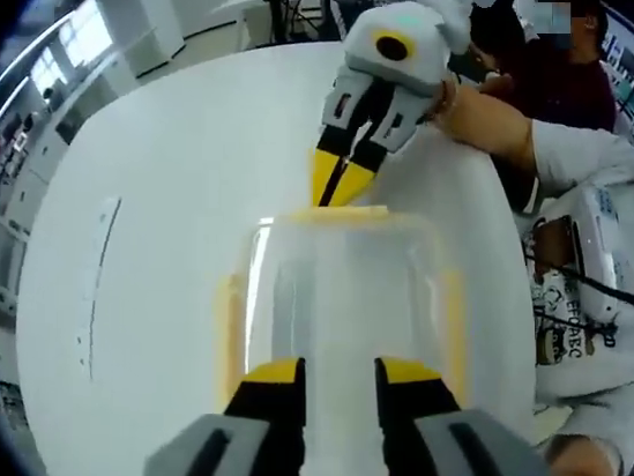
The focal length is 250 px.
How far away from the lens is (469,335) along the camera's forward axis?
0.607ft

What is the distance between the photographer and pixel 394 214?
0.245m

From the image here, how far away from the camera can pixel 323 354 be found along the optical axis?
196 millimetres

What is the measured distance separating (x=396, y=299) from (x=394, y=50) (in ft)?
0.674

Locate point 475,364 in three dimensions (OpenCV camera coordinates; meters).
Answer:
(0.148, 0.120, 0.172)

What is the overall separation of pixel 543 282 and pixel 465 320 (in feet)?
0.517

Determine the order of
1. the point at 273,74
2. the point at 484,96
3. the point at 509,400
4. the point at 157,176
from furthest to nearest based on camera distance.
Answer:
the point at 273,74, the point at 157,176, the point at 484,96, the point at 509,400

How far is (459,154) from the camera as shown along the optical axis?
274 millimetres

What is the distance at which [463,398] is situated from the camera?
16.0 centimetres

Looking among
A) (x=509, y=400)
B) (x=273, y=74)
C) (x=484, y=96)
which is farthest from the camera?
(x=273, y=74)

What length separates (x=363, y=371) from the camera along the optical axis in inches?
7.30

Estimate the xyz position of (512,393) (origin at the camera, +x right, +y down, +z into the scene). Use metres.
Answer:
(0.196, 0.159, 0.149)

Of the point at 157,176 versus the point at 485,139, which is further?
the point at 157,176

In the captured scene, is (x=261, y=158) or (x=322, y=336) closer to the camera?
(x=322, y=336)

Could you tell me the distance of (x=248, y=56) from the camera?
1.496 ft

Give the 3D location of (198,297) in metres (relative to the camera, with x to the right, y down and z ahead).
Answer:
(-0.125, 0.060, 0.228)

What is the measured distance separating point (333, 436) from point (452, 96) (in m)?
0.360

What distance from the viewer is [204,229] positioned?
0.855 feet

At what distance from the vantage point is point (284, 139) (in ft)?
1.002

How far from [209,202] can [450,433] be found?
30.2cm

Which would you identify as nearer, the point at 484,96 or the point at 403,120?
the point at 403,120

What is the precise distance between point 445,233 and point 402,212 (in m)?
0.052

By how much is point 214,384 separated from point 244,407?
169 millimetres
